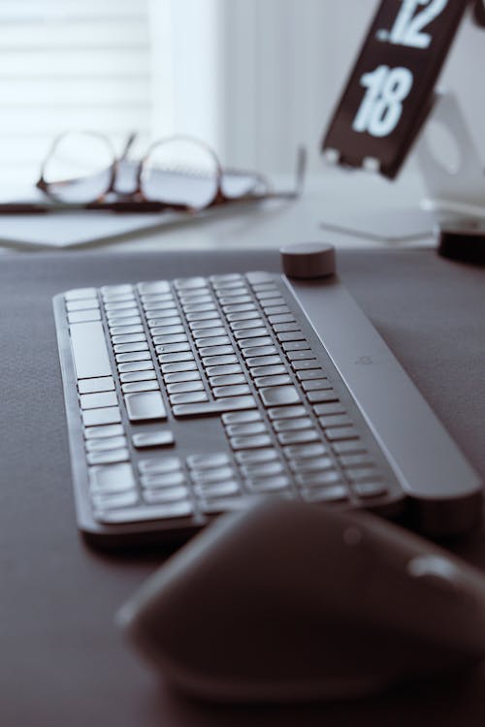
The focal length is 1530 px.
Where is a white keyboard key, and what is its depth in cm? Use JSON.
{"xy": [89, 350], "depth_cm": 77.5}
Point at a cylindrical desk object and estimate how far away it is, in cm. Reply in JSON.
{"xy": [308, 260], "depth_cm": 88.5}
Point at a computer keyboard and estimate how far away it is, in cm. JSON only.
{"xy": [243, 409], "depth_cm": 68.6}
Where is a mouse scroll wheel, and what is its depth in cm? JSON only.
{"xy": [435, 571], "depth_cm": 53.2}
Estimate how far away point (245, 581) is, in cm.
51.6
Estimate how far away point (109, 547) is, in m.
0.604
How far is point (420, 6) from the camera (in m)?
1.112
